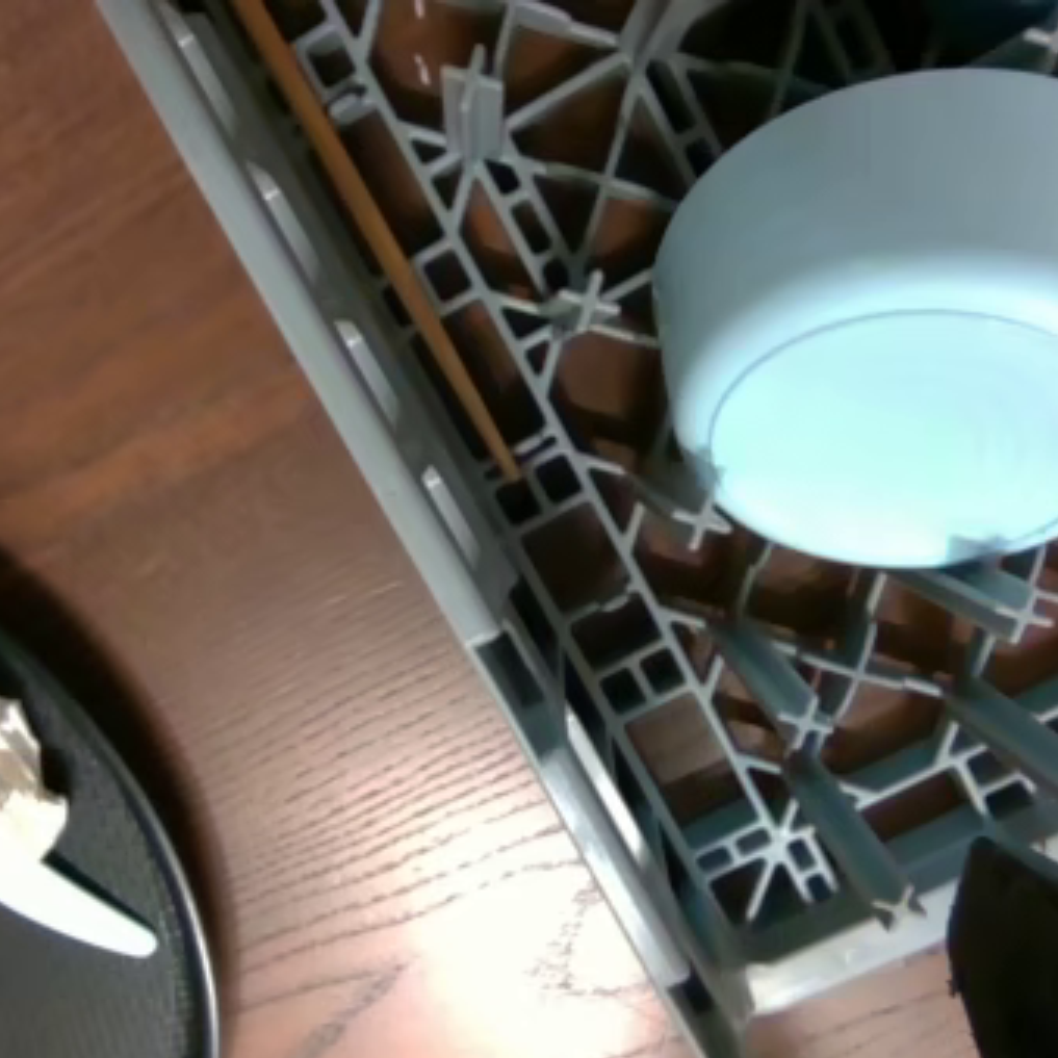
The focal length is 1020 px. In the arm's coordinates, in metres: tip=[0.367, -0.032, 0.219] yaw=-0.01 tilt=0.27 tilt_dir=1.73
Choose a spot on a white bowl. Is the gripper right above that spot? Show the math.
White bowl: at (934, 260)
Going straight down, the gripper lands at: (468, 622)
Offset right in the picture ≈ 0.085 m
Offset up in the picture ≈ 0.074 m
Picture right, in the arm's axes = (cos(yaw), sin(yaw)) = (cos(-0.01), sin(-0.01)) = (1.000, -0.010)
Picture up, in the arm's axes = (-sin(yaw), cos(yaw)) = (0.010, 1.000)
Move = offset right * picture right + offset up * picture up = 0.085 * (1.000, -0.010) + 0.074 * (0.010, 1.000) = (0.086, 0.073) m
Target = tip + move = (0.367, -0.032) + (0.086, 0.073) = (0.453, 0.041) m
Length of the move = sqrt(0.086^2 + 0.073^2) = 0.113 m
Lined up (within 0.02 m)? 0.113 >= 0.02, so no
